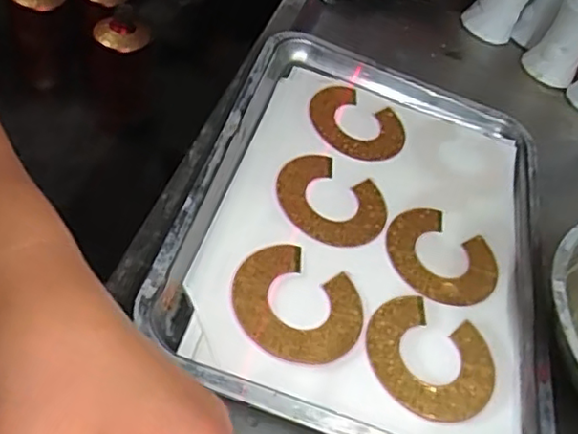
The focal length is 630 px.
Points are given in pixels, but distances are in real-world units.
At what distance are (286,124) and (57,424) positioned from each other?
34.9 cm

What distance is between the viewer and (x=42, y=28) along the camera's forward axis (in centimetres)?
92.7

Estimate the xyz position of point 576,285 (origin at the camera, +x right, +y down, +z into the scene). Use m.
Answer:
(0.214, 0.051, 0.469)

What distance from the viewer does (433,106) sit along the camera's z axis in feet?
1.877

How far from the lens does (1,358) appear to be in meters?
0.189

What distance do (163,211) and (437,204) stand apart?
0.214 m

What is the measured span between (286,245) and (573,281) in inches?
8.66

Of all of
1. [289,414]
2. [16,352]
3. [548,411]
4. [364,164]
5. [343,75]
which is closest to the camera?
[16,352]

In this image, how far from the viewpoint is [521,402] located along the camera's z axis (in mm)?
401

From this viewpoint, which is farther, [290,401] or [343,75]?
[343,75]

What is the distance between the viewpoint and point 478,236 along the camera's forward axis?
0.481m

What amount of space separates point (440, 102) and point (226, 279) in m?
0.290

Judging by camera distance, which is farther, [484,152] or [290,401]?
[484,152]

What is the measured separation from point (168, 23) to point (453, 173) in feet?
3.985

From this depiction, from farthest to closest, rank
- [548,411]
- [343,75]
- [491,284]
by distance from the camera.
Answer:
[343,75] > [491,284] > [548,411]

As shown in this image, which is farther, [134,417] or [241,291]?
[241,291]

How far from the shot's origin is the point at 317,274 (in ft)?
1.377

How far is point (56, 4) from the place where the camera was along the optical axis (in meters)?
0.891

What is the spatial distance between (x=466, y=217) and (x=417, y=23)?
299 mm

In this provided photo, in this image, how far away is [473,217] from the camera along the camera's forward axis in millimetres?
498

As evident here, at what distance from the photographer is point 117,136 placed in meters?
0.872

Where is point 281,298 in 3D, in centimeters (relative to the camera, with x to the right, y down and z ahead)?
(-0.5, 5.1, 39.9)

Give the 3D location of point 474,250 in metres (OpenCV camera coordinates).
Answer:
(0.139, 0.025, 0.471)
